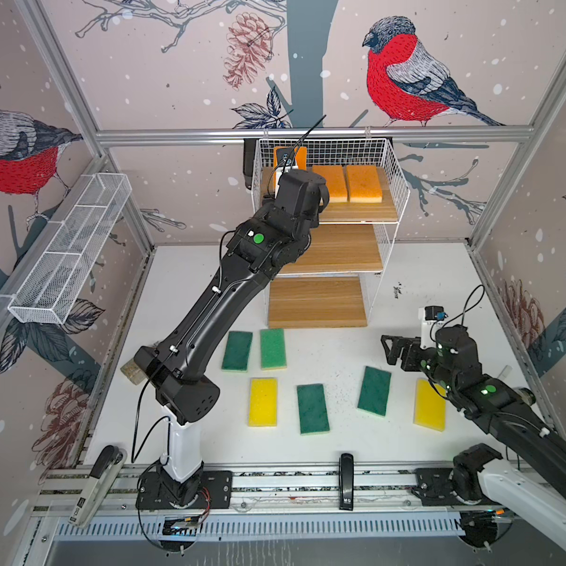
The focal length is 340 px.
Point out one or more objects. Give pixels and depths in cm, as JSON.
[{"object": "orange sponge", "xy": [364, 185], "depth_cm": 74.5}, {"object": "bottom wooden shelf board", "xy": [294, 303], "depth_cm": 105.9}]
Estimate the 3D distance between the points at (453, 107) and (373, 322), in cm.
63.0
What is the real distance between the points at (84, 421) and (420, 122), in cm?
120.8
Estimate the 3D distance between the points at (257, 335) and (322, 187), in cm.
59.6
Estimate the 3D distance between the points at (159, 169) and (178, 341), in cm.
75.6
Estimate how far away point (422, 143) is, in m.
1.004
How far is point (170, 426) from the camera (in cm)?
54.9
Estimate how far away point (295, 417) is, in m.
0.849
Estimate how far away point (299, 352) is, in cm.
96.2
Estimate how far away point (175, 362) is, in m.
0.460
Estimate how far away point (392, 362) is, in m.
0.747
